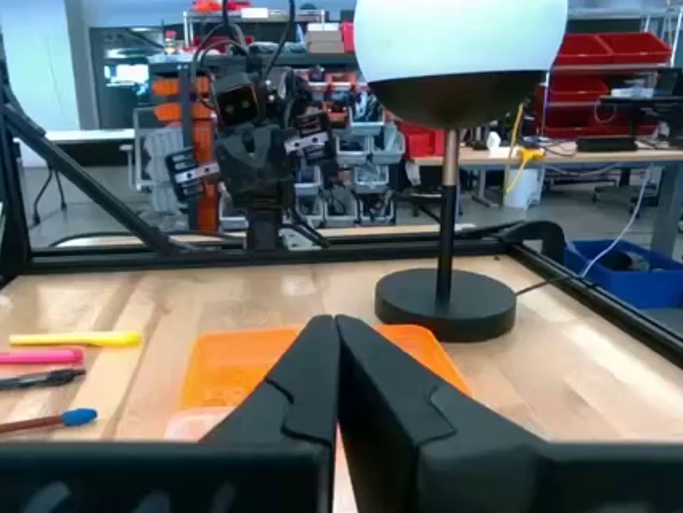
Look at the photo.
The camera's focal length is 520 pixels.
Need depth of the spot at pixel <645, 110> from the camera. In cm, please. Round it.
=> 351 cm.
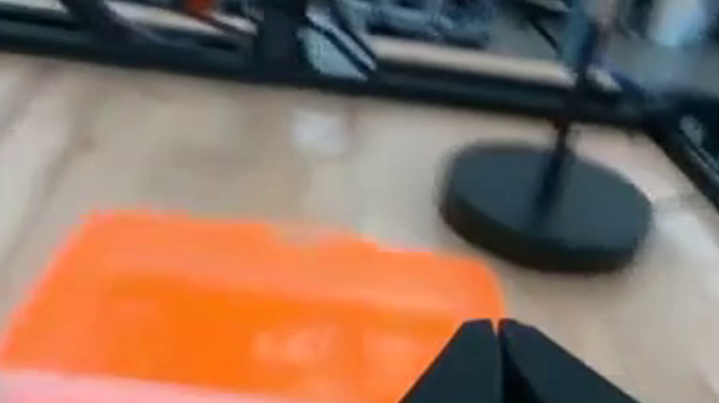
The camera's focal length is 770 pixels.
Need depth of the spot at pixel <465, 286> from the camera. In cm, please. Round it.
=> 42 cm.
